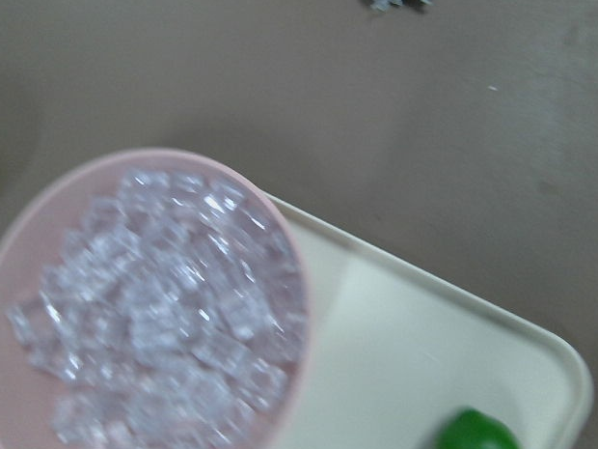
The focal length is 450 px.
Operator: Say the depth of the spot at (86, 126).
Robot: 38.5 cm
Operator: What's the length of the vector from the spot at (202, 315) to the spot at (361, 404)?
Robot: 12.2 cm
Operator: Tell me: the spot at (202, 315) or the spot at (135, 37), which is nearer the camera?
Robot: The spot at (202, 315)
